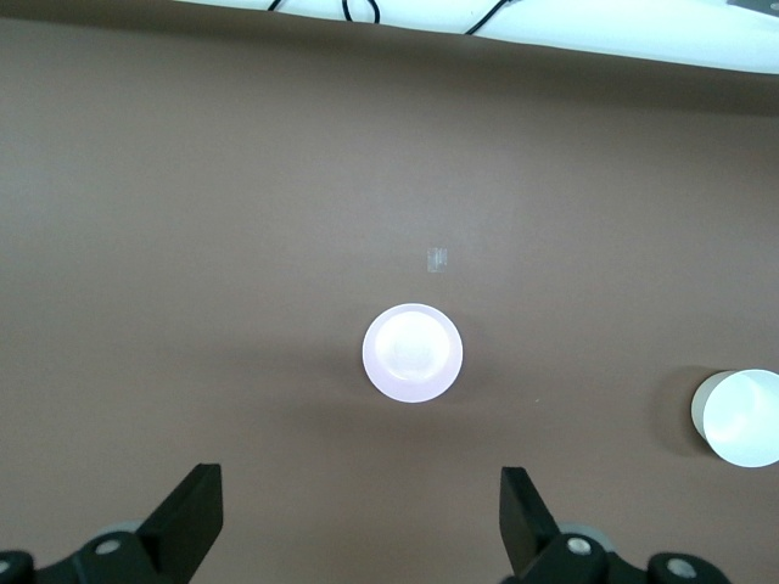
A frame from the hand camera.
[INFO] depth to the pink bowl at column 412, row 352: 59.7 centimeters
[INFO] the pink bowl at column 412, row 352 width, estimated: 12.6 centimeters
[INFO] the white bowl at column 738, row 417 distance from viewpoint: 56.9 centimeters
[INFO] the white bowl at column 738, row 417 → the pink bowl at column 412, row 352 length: 40.5 centimeters
